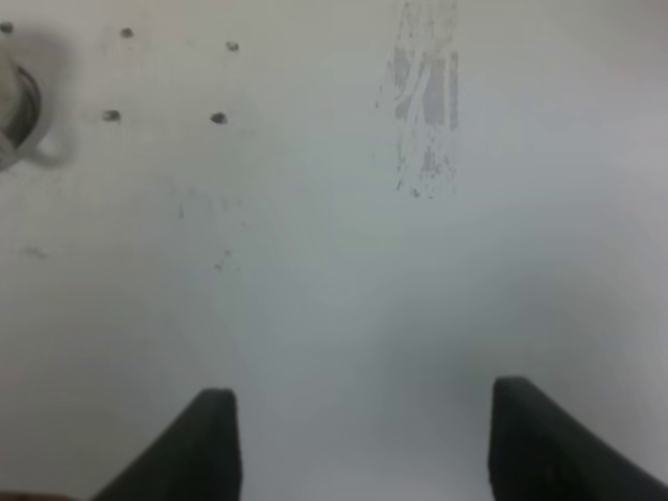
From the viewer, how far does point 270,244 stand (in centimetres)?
38.6

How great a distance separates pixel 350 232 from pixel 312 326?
6.5 centimetres

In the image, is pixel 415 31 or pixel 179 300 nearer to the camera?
pixel 179 300

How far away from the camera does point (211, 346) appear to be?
359mm

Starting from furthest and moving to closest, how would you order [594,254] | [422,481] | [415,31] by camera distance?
[415,31], [594,254], [422,481]

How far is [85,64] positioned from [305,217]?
19.2cm

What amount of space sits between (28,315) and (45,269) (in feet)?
0.094

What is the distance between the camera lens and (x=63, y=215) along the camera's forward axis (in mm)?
392

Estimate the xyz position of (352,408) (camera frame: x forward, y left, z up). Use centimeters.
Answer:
(34.6, -0.9, -8.5)

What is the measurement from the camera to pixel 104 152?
41.1 centimetres

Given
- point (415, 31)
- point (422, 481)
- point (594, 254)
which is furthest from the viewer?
point (415, 31)

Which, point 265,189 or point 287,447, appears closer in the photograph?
point 287,447

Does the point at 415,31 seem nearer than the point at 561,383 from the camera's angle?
No

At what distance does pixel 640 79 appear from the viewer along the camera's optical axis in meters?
0.446

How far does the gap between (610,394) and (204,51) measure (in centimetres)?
33.9

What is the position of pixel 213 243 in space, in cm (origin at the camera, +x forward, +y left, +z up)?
(38.6, 7.4, 0.5)

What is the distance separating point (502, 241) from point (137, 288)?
221 mm

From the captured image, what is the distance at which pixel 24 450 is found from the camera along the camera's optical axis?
335 mm

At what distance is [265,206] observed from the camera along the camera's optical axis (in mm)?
397

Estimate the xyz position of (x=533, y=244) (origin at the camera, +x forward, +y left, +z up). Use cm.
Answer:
(39.1, -12.1, 0.5)

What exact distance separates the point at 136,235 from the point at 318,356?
0.134 meters

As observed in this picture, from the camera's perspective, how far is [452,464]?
33.5 cm

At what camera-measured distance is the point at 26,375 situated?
1.152 ft
